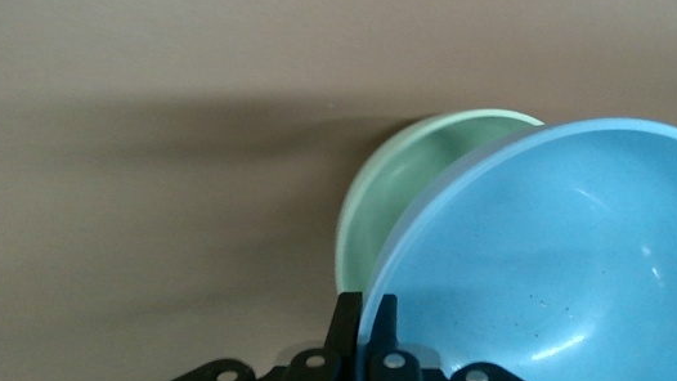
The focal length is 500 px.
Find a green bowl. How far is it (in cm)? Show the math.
Pixel: (412, 158)
Endpoints: (336, 253), (489, 109)
Size in pixels = √((489 - 336)² + (253 - 109)²) = 210 px
Physical size ≈ 9.7 cm
Depth = focal length · physical size / size in pixels = 500 · 9.7 / 210 = 23.1 cm
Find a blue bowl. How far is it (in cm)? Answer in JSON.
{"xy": [601, 258], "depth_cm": 17.0}
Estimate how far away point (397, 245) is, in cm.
13.0
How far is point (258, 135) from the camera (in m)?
0.241
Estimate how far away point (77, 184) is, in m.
0.218
